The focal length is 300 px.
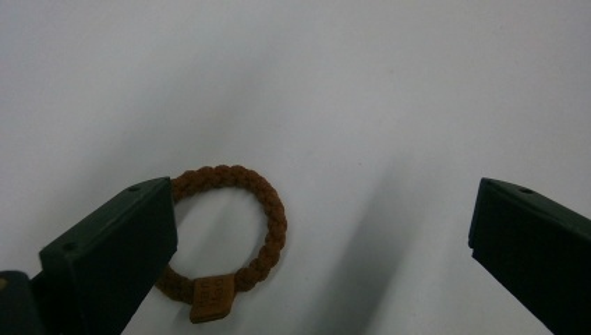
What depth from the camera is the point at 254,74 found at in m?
0.144

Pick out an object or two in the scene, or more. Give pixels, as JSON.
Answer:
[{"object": "braided brown hair tie", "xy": [230, 237]}]

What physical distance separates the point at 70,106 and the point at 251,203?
91mm

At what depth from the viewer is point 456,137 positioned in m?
0.145

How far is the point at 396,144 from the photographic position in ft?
0.462

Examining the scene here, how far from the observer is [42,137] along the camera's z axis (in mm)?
127

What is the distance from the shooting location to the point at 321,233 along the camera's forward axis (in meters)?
0.127

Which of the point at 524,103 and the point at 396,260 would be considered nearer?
the point at 396,260

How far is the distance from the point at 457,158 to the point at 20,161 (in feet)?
0.625

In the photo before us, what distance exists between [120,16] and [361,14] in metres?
0.122

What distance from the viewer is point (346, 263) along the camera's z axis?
12.4 cm

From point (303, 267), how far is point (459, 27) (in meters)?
0.151

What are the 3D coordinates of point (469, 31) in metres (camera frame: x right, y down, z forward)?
(0.094, -0.074, 0.163)

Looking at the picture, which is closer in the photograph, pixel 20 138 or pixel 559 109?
pixel 20 138

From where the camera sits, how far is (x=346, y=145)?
13.8 centimetres

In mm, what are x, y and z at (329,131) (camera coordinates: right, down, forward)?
(16, -16, 140)

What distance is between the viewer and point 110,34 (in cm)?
14.3
